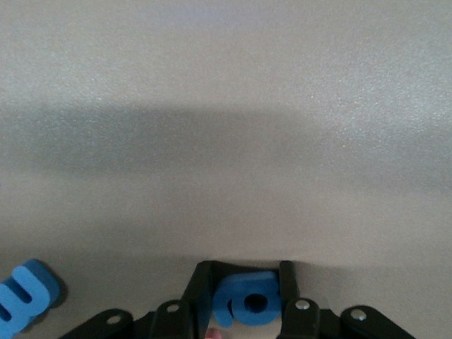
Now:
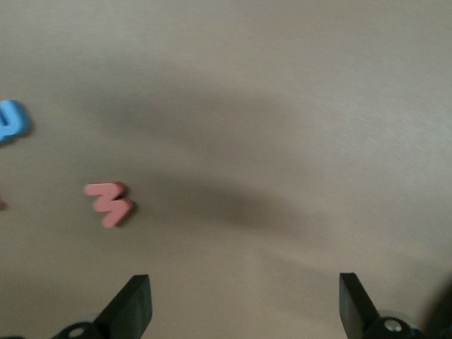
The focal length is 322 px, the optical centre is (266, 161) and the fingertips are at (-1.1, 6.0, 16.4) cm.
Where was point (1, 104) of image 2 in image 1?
[14, 273]
